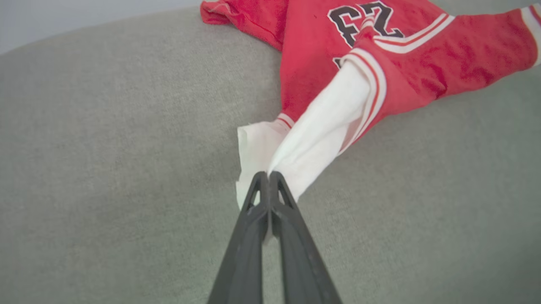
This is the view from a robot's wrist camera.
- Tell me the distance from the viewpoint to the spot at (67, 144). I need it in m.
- Roughly 0.204 m from the viewpoint.
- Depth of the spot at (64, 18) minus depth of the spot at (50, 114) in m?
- That's about 0.106 m.
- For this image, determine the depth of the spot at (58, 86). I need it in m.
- I'd estimate 0.227 m.
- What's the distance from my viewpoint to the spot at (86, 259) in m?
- The camera is 0.172 m from the spot at (86, 259).
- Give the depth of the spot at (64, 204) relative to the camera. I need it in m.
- I'd estimate 0.184 m.
